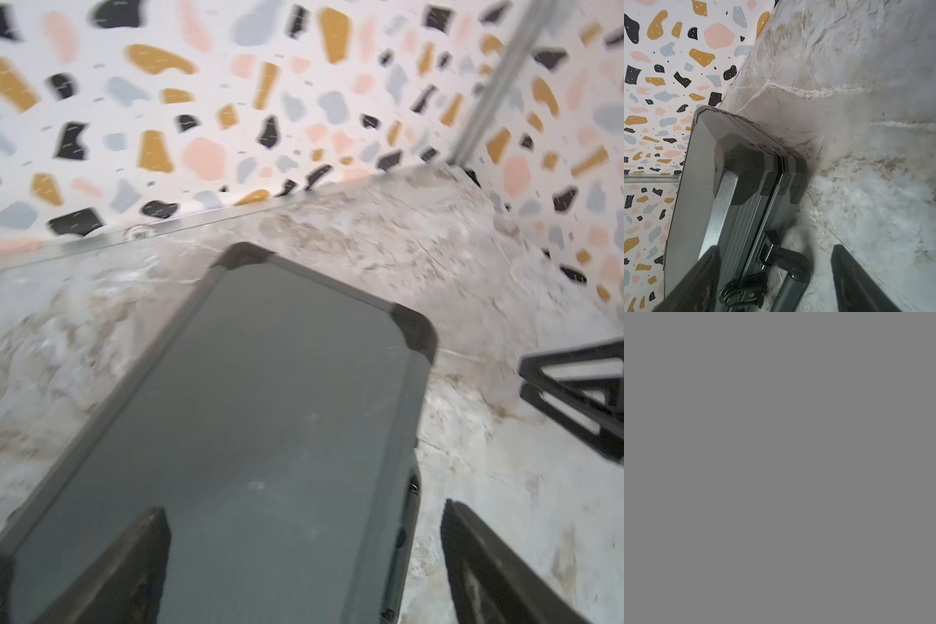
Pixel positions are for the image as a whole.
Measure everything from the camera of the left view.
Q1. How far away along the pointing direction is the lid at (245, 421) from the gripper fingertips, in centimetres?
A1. 13.2

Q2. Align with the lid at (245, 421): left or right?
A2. left

